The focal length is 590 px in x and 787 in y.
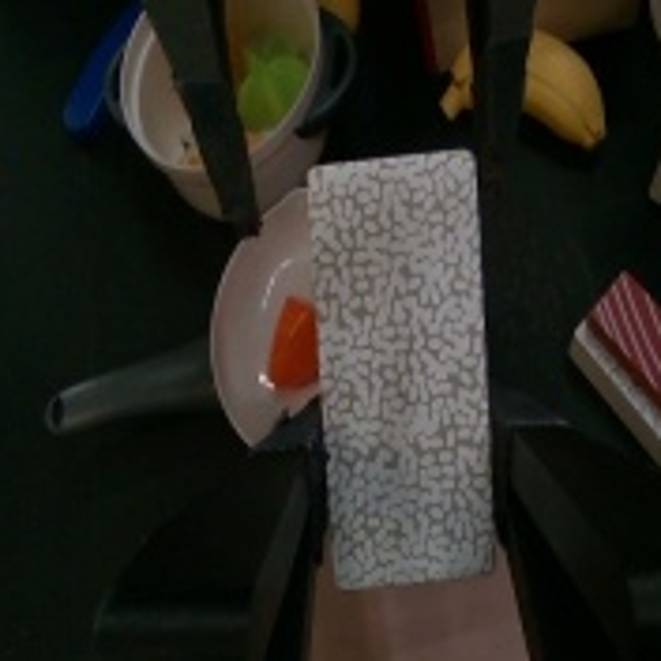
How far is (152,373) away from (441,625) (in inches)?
6.77

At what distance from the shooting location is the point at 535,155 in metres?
0.297

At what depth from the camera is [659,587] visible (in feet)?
0.227

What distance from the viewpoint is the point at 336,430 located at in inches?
4.93

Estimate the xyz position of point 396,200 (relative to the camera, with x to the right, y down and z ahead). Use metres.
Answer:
(0.014, -0.020, 0.122)

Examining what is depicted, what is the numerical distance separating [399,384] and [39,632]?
0.873 feet

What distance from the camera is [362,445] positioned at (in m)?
0.124

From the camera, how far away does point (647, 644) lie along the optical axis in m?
0.068

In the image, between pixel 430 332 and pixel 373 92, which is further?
pixel 373 92

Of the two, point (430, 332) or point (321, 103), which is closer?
point (430, 332)

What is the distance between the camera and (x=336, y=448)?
125 mm

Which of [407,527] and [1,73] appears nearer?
[407,527]

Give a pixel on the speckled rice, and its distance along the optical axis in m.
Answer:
[399,358], 0.123 m

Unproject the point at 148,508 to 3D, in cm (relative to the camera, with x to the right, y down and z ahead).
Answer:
(-9.5, 7.1, 31.5)

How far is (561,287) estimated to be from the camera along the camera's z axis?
0.272 meters

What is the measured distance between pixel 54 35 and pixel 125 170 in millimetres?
122

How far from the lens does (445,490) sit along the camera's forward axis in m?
0.122
